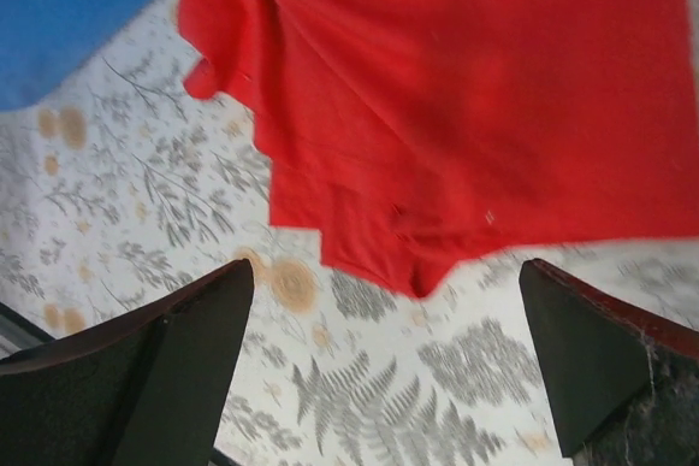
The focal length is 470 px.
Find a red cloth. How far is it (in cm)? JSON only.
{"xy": [466, 81], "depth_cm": 23.1}
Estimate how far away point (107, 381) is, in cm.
7.3
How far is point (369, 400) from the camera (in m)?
0.321
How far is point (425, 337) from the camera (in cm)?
29.4
